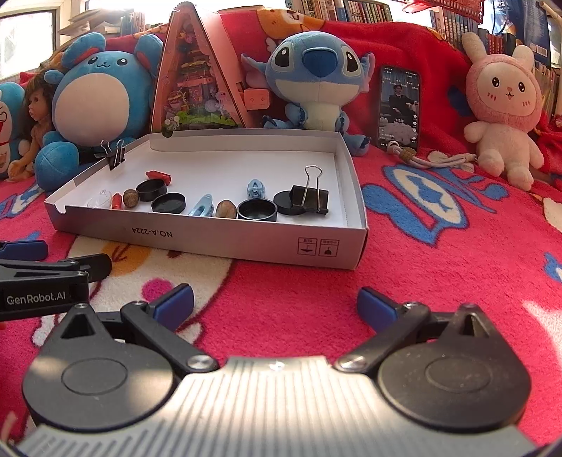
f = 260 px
- The spot at column 485, row 96 vs the spot at column 150, row 285: is the first one nearer the camera? Write 1 for yes and 0 for no.
- 0
- ok so the spot at column 286, row 322 and the spot at column 194, row 57, which one is further away from the camera in this shot
- the spot at column 194, row 57
- depth from camera for the spot at column 378, row 260
Round it.
- approx. 0.19 m
- Between the spot at column 200, row 58 and the spot at column 475, row 280, how far is it? Round it.
- approx. 0.43 m
